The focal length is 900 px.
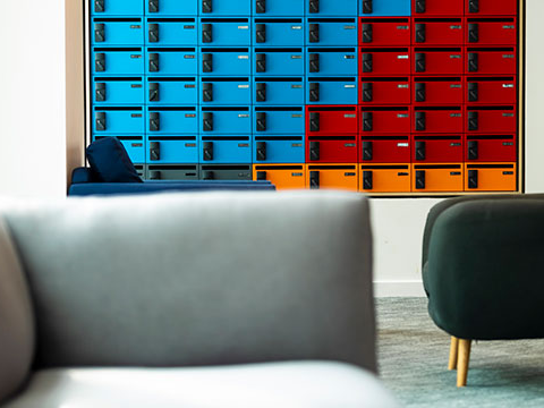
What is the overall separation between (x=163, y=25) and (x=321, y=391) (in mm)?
4674

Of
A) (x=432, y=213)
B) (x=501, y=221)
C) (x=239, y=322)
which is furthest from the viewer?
(x=432, y=213)

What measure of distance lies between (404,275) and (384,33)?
1.55 meters

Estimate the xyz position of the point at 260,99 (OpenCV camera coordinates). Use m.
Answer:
(-0.07, -0.67, 5.70)

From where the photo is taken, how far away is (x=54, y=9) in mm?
4108

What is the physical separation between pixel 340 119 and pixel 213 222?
4.30 metres

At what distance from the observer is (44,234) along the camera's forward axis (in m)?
1.52

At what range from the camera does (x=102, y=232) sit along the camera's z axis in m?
1.50

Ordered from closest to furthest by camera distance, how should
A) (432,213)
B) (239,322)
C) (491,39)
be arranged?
(239,322), (432,213), (491,39)

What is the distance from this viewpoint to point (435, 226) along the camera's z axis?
116 inches

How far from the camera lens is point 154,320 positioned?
1492 mm

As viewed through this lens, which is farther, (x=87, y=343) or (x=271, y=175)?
(x=271, y=175)

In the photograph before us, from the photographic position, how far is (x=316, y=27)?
18.5ft

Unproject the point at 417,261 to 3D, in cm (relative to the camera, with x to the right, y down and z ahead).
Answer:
(93, 36, 566)

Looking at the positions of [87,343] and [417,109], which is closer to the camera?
[87,343]

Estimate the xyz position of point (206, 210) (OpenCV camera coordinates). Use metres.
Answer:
(-0.11, 0.01, 1.51)

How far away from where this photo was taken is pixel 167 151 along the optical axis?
226 inches

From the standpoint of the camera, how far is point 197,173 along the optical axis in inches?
226

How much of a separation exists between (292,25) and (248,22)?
11.0 inches

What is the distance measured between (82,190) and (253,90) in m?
2.12

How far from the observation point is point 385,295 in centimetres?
561

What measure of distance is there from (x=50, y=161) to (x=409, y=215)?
2437 millimetres

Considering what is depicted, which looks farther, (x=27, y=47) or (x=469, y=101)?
(x=469, y=101)
